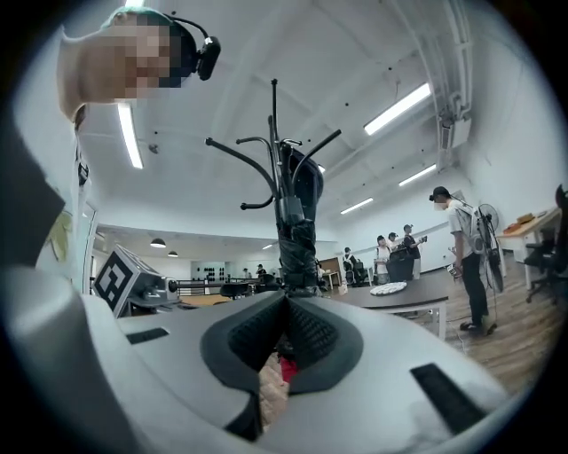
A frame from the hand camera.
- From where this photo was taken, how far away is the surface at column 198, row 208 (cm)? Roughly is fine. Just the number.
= 321
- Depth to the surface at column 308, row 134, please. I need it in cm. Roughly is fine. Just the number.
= 250
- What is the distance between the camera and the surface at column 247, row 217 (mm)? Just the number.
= 3983
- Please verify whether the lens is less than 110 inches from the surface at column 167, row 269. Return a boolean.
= False
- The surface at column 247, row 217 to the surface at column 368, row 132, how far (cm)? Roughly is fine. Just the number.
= 359
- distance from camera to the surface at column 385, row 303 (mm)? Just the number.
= 849
